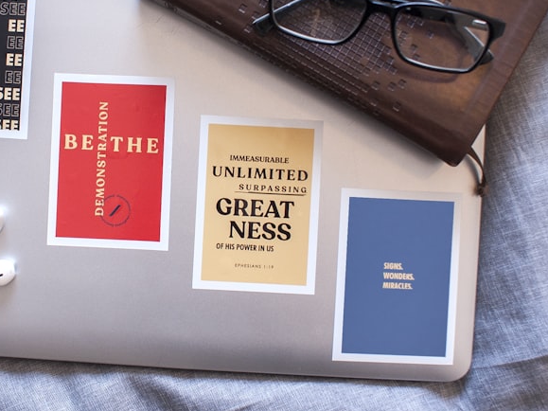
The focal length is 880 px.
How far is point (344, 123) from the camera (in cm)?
53.1
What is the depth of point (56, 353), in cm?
54.4
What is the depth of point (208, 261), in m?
0.53
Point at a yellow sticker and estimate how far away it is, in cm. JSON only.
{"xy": [257, 205], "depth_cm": 53.4}
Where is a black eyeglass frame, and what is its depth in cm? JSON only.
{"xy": [372, 6], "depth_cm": 49.9}
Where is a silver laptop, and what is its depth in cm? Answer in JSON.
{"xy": [156, 192], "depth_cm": 53.3}
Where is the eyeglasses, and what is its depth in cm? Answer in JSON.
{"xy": [402, 9], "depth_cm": 49.9}
